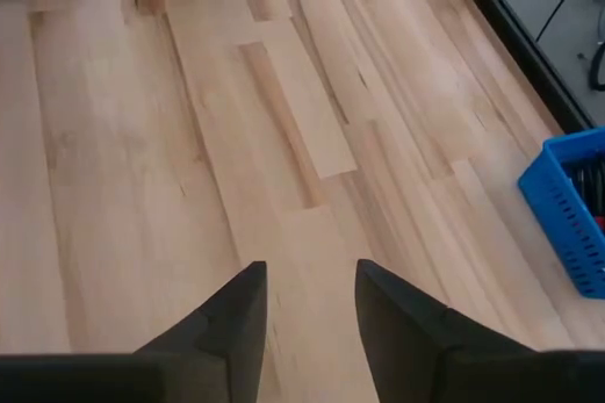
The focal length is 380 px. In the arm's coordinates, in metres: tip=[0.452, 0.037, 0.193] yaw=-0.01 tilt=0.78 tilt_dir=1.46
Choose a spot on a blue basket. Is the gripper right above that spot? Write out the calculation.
Blue basket: at (603, 280)
Going straight down, the gripper lands at: (268, 340)
Offset right in the picture ≈ 0.280 m
Offset up in the picture ≈ 0.047 m
Picture right, in the arm's axes = (cos(yaw), sin(yaw)) = (cos(-0.01), sin(-0.01)) = (1.000, -0.010)
Picture up, in the arm's axes = (-sin(yaw), cos(yaw)) = (0.010, 1.000)
Move = offset right × picture right + offset up × picture up = 0.280 × (1.000, -0.010) + 0.047 × (0.010, 1.000) = (0.280, 0.044) m
Goal = tip + move = (0.452, 0.037) + (0.280, 0.044) = (0.732, 0.081) m
Length of the move = √(0.280² + 0.044²) = 0.283 m
Lined up (within 0.02 m)? 0.283 ≥ 0.02, so no
